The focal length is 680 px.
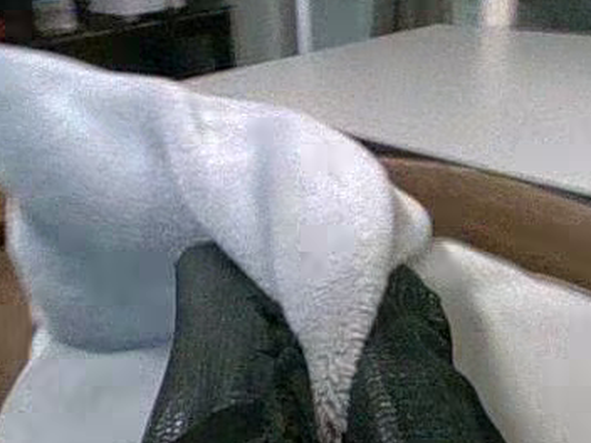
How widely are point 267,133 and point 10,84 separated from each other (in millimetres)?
40

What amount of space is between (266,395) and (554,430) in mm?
49

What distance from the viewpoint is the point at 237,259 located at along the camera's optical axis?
0.080 metres

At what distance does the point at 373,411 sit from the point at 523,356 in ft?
0.151

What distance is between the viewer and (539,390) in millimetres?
96

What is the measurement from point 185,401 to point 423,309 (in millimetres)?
26

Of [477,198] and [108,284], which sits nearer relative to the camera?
[108,284]

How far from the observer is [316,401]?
6.5cm

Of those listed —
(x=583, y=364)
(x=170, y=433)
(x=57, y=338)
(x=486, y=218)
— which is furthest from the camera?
(x=486, y=218)

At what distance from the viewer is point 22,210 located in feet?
0.358

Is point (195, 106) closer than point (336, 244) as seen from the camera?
No

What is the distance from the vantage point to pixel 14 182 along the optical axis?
10.6 centimetres

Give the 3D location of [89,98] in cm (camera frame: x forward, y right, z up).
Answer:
(9.8, -3.0, 1.8)

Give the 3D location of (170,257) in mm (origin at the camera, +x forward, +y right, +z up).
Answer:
(104, -19, -6)

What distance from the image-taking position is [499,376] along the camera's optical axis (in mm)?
97

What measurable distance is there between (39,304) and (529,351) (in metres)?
0.081

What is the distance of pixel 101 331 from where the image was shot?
0.117 metres

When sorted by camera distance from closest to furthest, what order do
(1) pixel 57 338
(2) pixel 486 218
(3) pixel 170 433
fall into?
(3) pixel 170 433 → (1) pixel 57 338 → (2) pixel 486 218

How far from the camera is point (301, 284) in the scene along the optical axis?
71 mm

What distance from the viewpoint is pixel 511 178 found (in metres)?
0.583

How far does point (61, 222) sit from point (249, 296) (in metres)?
0.048

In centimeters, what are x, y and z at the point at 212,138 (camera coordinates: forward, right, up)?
(9.5, -1.2, 1.2)

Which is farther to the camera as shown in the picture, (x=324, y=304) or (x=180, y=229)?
(x=180, y=229)
